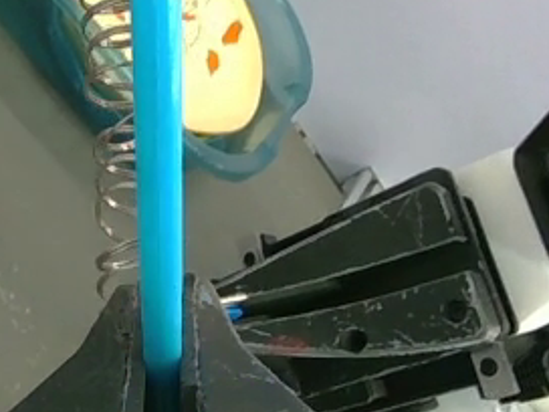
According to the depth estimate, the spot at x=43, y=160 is 53.4 centimeters from the camera.
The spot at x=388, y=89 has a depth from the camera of 83.0 centimeters.
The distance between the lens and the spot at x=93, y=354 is 10.1 centimeters.
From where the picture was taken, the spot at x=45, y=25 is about 56.8 centimeters away.
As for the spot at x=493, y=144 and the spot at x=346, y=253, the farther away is the spot at x=493, y=144.
